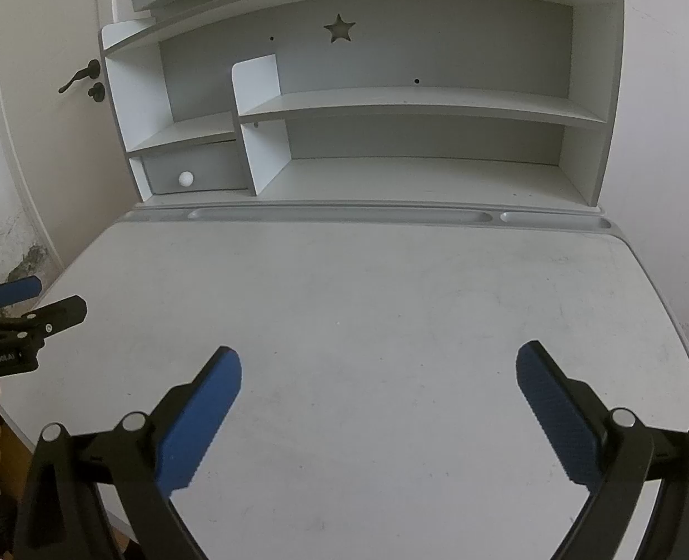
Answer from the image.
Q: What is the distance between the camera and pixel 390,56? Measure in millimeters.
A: 437mm
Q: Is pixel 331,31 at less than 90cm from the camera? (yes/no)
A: Yes
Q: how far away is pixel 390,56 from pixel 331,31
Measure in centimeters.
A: 10.3cm
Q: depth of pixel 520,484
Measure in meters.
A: 0.160m
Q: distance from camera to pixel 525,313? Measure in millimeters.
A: 261mm
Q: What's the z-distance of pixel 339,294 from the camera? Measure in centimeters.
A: 31.1cm
